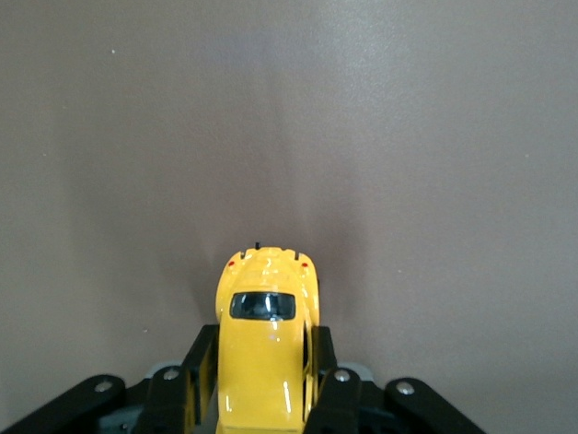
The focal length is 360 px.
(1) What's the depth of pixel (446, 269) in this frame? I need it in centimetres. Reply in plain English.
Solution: Pixel (446, 269) is at a depth of 16.2 cm.
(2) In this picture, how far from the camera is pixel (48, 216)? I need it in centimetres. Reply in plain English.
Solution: From where the picture was taken, pixel (48, 216) is about 17.7 cm away.
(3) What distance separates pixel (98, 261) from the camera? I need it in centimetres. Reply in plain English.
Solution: Pixel (98, 261) sits 17.6 cm from the camera.
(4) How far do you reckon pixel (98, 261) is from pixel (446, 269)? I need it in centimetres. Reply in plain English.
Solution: The real-world distance between pixel (98, 261) and pixel (446, 269) is approximately 16.7 cm.
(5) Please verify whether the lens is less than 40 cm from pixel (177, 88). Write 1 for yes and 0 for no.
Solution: 1
